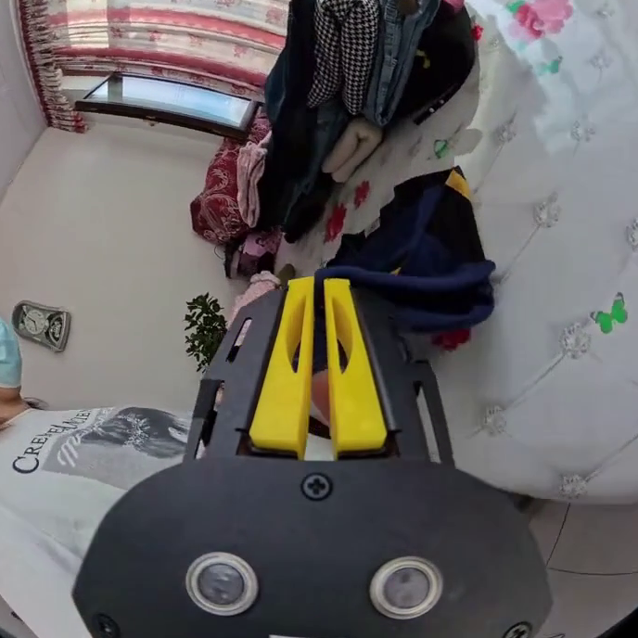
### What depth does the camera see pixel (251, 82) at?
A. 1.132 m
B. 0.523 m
A

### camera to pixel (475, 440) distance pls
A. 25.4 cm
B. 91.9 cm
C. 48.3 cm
A

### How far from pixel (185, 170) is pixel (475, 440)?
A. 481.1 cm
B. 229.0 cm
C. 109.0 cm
B

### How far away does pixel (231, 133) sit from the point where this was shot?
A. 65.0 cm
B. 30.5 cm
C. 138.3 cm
C

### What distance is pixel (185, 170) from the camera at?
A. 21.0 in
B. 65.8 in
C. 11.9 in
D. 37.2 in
B

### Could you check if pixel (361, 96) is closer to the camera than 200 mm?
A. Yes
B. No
B

